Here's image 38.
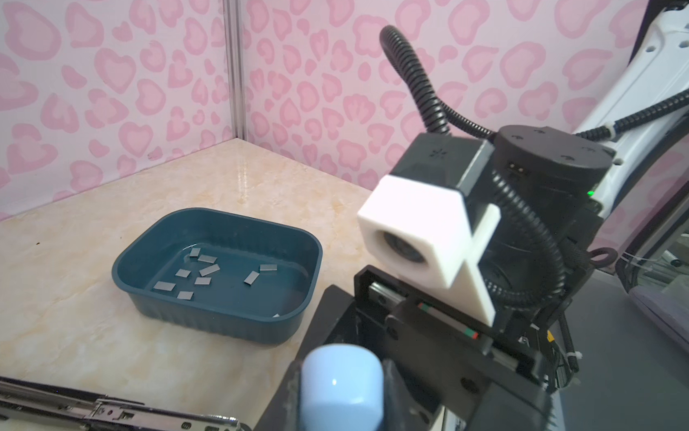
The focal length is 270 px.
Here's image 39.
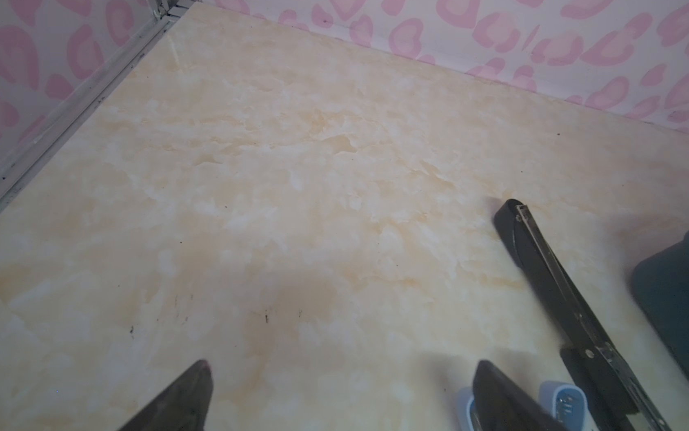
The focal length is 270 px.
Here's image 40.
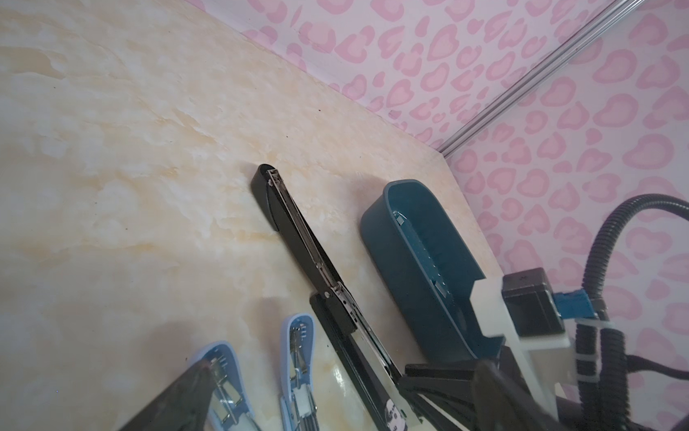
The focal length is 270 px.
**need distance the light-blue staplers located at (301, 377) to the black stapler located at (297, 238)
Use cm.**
11.6 cm.

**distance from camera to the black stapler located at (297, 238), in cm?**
27.5 cm.

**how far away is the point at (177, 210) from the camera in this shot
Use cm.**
23.4 cm.

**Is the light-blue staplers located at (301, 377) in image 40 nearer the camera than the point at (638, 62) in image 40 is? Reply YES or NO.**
YES.

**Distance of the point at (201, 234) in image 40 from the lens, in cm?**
23.8 cm.

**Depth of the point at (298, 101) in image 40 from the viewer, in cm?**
45.5 cm.

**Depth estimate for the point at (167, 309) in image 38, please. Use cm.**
31.7 cm.

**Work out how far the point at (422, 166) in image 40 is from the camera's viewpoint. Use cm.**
69.4 cm.

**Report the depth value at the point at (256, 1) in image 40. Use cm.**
44.8 cm.

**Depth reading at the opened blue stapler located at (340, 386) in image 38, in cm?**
7.2 cm.

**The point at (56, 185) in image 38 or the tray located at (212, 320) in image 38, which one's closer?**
The tray located at (212, 320) in image 38.

